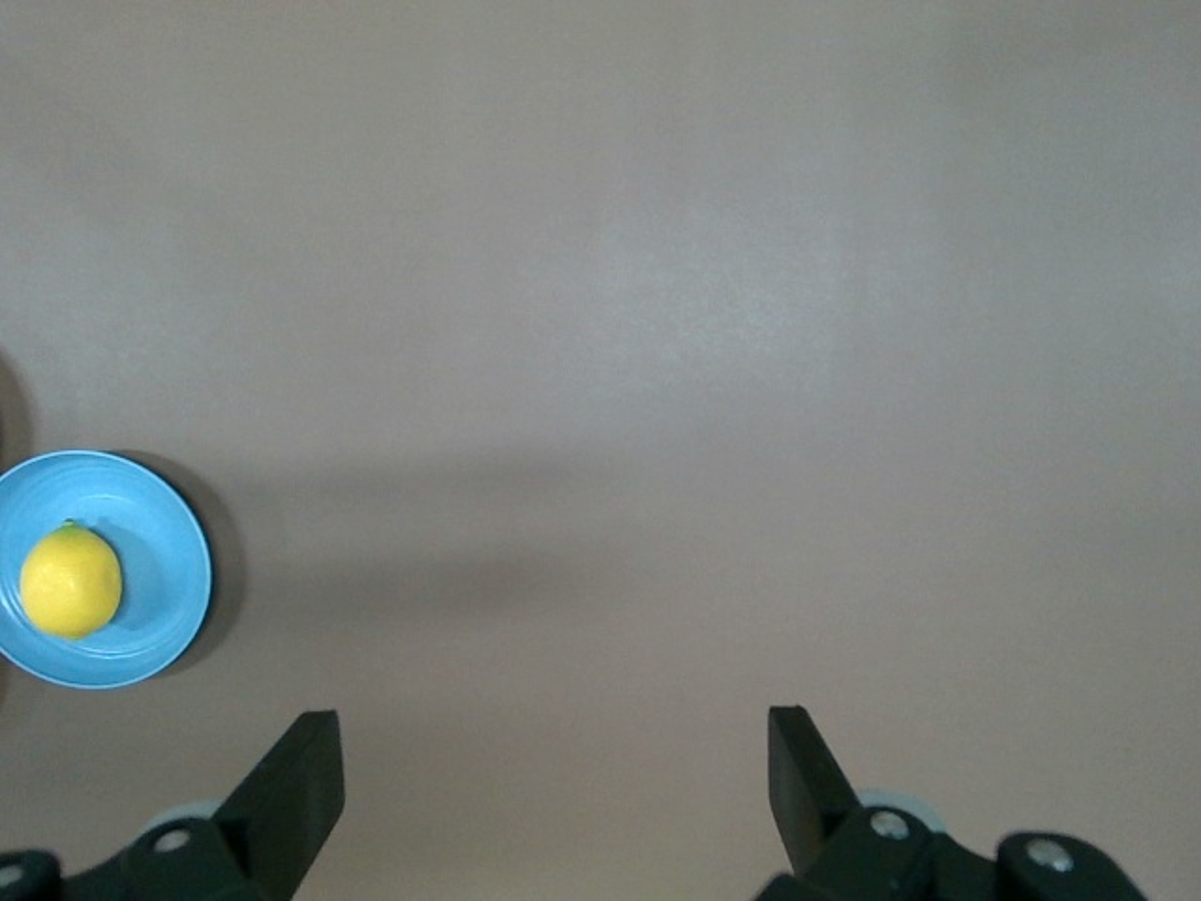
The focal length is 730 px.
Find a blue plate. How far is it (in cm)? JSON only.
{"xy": [106, 492], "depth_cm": 58.8}
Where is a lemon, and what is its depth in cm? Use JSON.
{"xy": [72, 571], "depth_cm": 54.9}
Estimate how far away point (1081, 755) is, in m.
0.63
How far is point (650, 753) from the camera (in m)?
0.63
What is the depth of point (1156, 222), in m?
0.59
